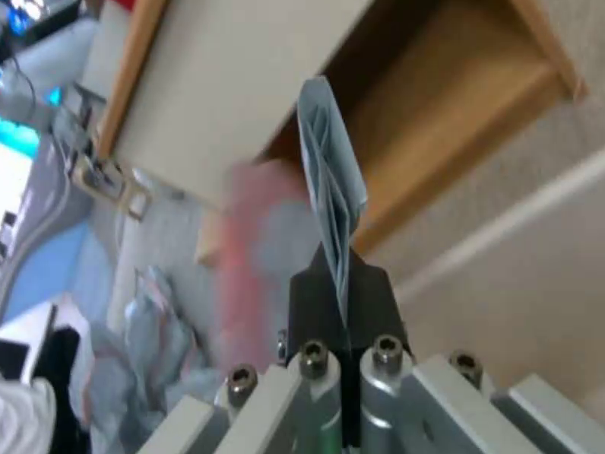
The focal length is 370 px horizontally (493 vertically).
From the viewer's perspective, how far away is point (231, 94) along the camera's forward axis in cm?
39.9

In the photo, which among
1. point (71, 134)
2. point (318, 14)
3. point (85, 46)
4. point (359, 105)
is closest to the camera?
point (318, 14)

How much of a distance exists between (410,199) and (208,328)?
2.471ft

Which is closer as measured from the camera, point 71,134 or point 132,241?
point 71,134

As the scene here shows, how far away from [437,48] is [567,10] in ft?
0.55

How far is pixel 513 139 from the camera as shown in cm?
50.0

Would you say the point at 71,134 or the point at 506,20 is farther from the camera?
the point at 71,134

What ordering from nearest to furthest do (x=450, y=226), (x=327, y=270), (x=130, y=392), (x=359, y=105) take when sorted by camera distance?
(x=327, y=270)
(x=450, y=226)
(x=359, y=105)
(x=130, y=392)

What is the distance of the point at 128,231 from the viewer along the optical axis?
7.678 ft

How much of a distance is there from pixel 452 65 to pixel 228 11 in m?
0.35

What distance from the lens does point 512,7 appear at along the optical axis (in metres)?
0.47

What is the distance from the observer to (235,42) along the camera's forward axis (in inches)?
14.19

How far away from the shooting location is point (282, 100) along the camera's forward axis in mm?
411

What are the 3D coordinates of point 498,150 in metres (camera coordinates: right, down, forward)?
(0.277, -0.081, 0.513)

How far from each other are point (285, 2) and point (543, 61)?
1.031ft

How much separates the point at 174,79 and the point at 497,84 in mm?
395

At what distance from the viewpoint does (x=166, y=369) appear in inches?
43.80

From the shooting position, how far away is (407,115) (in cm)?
58.2

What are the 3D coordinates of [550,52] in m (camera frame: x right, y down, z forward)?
(0.286, -0.151, 0.416)

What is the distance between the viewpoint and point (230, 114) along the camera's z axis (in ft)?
1.37

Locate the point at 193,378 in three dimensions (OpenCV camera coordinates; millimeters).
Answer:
(-259, 270, 879)

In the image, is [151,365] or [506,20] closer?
[506,20]

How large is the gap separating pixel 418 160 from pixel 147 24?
38.3 cm
